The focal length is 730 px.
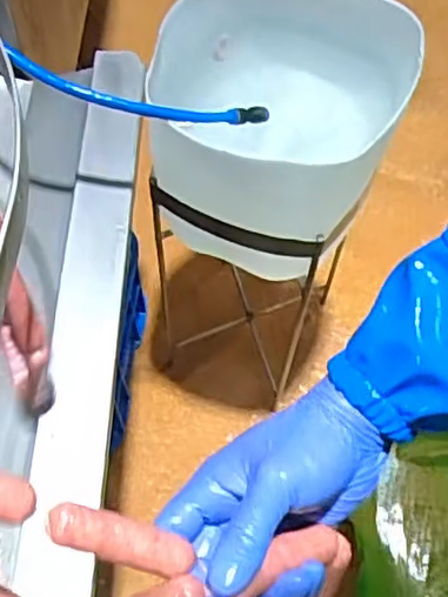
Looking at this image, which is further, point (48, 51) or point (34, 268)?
point (48, 51)

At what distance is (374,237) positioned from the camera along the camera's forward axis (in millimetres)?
1494

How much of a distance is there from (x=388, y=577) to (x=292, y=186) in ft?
1.988

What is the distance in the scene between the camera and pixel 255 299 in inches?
55.42

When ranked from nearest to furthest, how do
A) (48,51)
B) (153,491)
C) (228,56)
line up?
(228,56)
(48,51)
(153,491)

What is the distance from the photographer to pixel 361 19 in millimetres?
859

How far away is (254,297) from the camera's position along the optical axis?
4.618 feet

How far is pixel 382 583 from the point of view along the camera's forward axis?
107.9cm

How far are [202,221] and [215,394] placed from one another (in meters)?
0.590

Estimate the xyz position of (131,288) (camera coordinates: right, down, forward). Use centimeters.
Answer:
(-16.8, -1.8, 131.8)

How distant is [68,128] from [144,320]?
0.605 m

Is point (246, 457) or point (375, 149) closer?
point (246, 457)

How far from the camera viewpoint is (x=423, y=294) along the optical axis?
40.3 cm

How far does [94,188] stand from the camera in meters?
0.871

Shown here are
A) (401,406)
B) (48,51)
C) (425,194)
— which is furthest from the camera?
(425,194)

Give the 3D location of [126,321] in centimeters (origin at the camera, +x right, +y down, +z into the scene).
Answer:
(-18.1, 4.2, 135.7)

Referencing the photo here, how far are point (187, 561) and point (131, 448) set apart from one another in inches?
39.36

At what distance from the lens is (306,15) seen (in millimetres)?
862

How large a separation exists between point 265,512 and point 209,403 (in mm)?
1019

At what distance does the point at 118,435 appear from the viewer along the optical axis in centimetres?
135.7

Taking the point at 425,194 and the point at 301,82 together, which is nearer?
the point at 301,82

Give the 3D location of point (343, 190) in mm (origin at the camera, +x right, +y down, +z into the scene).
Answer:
(129, -116, 791)

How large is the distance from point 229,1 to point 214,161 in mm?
219
